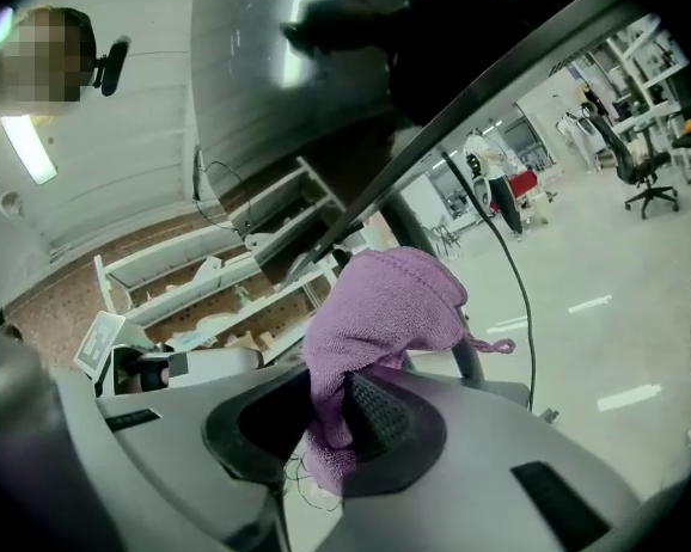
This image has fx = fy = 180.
Checking: how far is the purple cloth near (384, 305) from my camera right now, in cm? Leave out the unit. -> 9.7
Let me know the depth of pixel (488, 259). (Unit: cm) Leave out the unit. -> 221.2
depth from camera for pixel (304, 141)
(Unit: cm) Leave out the unit. -> 17.4
